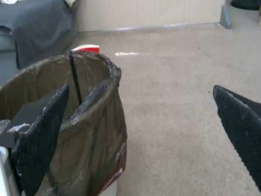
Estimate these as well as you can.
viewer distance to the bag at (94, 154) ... 12.2 inches
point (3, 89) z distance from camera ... 13.6 inches
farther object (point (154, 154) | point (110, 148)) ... point (154, 154)
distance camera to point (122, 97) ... 30.4 inches
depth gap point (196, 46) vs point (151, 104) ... 15.7 inches
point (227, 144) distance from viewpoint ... 21.9 inches
